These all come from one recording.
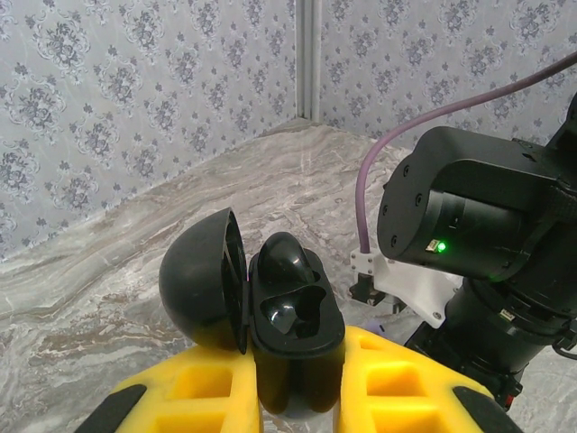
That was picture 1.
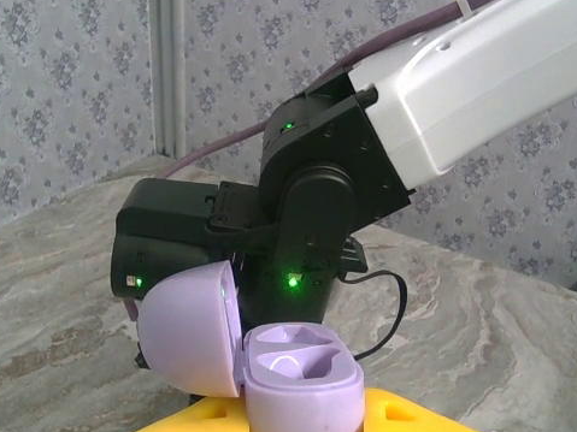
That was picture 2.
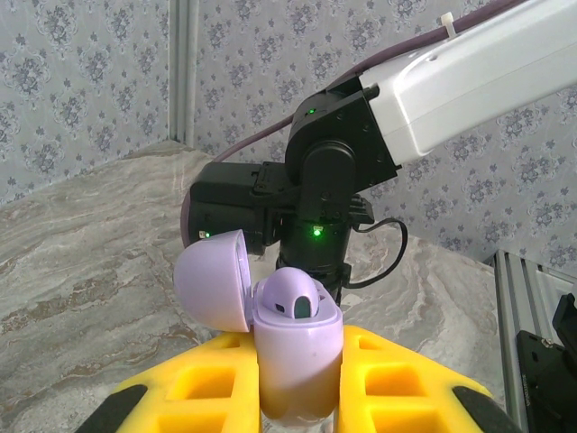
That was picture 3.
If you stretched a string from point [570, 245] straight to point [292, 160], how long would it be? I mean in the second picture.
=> 60.5 centimeters
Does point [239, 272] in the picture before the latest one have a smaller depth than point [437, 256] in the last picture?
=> yes
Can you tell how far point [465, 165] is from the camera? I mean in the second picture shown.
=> 68.9 centimeters
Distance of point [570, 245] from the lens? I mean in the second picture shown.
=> 66.7 centimeters
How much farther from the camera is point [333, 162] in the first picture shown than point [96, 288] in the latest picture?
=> 24.0 centimeters
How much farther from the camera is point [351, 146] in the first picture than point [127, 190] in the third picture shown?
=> 11.0 centimeters
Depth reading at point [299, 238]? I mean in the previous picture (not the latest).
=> 22.9 centimeters
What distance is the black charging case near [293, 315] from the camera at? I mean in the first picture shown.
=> 8.1 centimeters
